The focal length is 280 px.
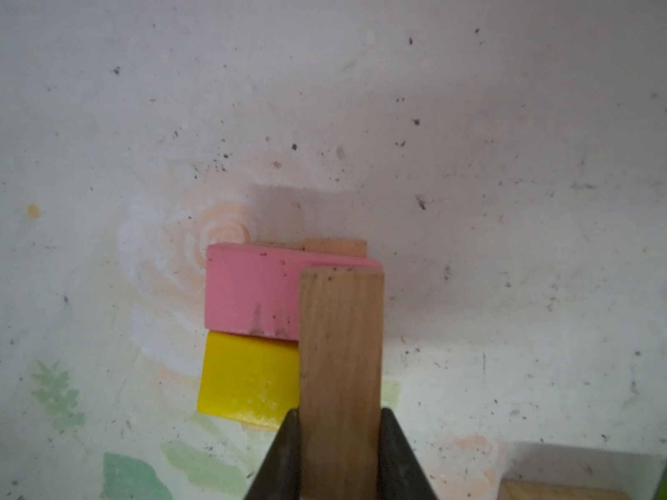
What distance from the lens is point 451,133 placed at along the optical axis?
0.384 feet

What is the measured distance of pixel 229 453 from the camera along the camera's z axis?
0.14 metres

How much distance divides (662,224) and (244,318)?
17.3 cm

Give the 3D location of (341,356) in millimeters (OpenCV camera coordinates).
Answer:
(2, 29, 79)

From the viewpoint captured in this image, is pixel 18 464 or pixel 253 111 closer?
pixel 253 111

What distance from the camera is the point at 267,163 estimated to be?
122 mm

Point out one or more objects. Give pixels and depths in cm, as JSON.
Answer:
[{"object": "tan plank", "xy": [340, 372], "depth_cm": 7.9}, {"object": "pink block", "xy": [252, 294], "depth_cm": 9.6}]

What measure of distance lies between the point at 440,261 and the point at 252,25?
12.0cm

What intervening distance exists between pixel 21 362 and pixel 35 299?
31 millimetres

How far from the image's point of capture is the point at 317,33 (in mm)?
117

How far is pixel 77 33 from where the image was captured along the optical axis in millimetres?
122

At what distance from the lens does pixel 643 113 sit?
4.43 inches

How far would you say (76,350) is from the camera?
0.13 m

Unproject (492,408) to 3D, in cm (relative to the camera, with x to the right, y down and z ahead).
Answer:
(7.4, 6.9, 12.6)

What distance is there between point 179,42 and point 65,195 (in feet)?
0.26

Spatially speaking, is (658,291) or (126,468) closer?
(658,291)

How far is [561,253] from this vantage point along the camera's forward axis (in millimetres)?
119
